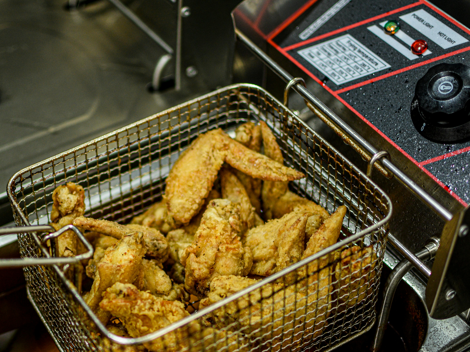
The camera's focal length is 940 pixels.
distance camera to the golden brown chicken wing at (207, 168): 0.680 m
